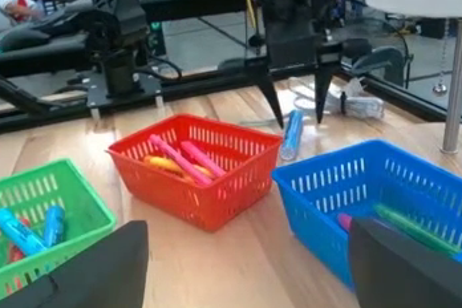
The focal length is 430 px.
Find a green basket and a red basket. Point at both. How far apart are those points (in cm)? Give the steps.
Green basket: at (52, 185), depth ≈ 42.9 cm
Red basket: at (238, 148), depth ≈ 45.7 cm
Gap in the image plane ≈ 19.1 cm
Depth gap = 45.7 - 42.9 = 2.8 cm
Total distance = √(gap in the image plane² + depth gap²) = √(19.1² + 2.8²) = 19.3 cm
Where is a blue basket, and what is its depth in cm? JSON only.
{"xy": [368, 174], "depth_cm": 38.7}
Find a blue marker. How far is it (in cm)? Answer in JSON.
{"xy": [20, 234], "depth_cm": 35.7}
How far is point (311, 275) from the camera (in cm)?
32.5
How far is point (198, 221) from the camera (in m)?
0.391
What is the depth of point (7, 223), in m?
0.366
